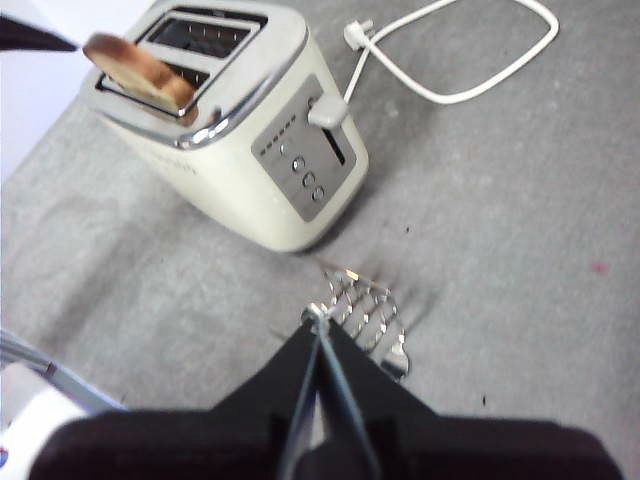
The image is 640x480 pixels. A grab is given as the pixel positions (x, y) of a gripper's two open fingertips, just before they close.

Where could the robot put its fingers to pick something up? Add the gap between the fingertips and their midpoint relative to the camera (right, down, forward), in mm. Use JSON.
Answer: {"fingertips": [[377, 70], [394, 57]], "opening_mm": 28, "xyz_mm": [73, -220, 570]}

